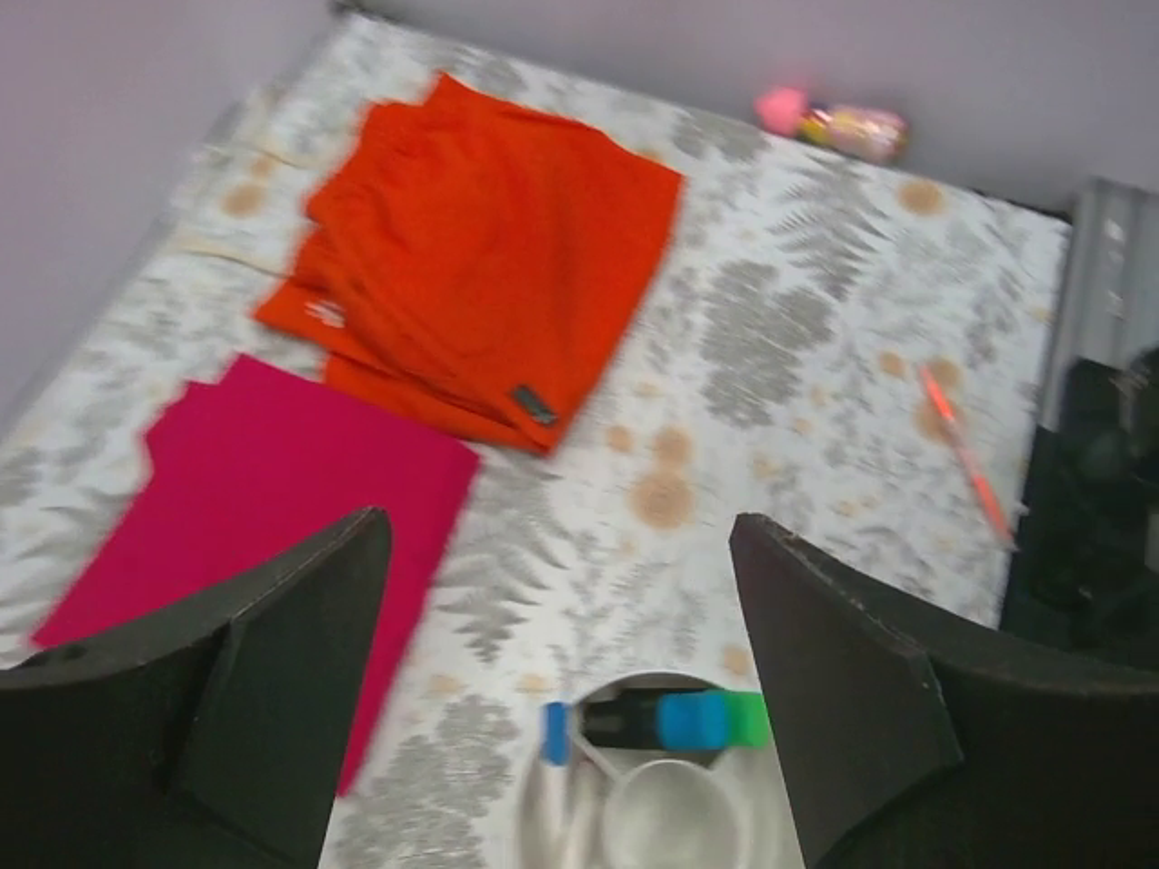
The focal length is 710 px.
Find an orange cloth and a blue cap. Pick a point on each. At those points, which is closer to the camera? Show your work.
Orange cloth: at (484, 248), depth ≈ 54.8 cm
Blue cap: at (690, 719), depth ≈ 34.5 cm
Comparison: 34.5 < 54.8
Closer to the camera: blue cap
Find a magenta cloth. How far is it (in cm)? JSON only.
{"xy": [263, 453], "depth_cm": 50.4}
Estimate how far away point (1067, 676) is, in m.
0.065
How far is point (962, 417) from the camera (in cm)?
52.8
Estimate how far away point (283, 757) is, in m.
0.096
